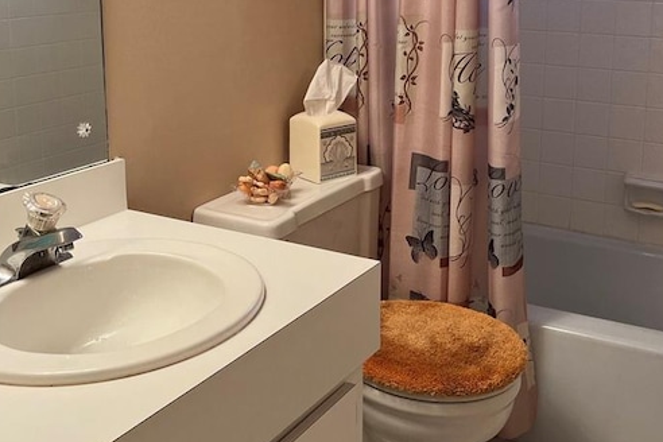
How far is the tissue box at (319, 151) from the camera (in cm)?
217.2
